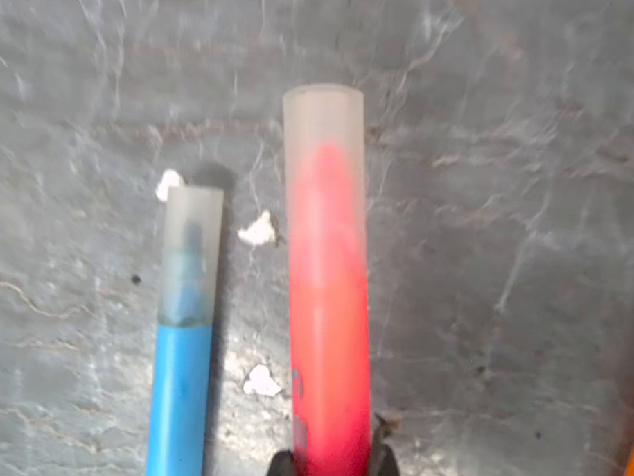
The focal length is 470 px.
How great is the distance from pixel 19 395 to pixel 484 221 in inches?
5.81

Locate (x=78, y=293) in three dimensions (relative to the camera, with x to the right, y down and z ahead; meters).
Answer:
(-0.072, 0.015, 0.146)

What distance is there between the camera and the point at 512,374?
128mm

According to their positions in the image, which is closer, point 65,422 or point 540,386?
point 540,386

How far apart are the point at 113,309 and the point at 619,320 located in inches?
5.61

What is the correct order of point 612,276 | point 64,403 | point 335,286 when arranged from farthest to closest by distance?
point 64,403
point 612,276
point 335,286

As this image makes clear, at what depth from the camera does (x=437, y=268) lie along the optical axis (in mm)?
130

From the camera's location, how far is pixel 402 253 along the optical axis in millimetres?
131

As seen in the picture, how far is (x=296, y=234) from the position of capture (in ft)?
0.29

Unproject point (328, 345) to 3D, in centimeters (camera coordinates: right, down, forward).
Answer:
(0.2, 1.8, 8.5)

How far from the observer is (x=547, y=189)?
0.12 meters

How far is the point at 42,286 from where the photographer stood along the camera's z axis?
0.486 feet

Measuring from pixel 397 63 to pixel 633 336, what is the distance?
93 mm

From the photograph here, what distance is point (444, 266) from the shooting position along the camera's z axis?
130 mm

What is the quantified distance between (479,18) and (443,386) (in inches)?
3.74

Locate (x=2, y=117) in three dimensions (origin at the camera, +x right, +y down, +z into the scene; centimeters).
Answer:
(-9.8, -3.6, 14.8)

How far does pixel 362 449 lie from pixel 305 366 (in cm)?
1.8

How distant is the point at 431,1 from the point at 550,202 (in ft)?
0.20

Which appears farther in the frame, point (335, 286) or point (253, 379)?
point (253, 379)

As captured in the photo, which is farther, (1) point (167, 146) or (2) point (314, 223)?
(1) point (167, 146)

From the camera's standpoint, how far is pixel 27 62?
0.15 meters

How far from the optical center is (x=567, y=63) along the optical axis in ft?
0.40

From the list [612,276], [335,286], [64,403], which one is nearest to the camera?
[335,286]
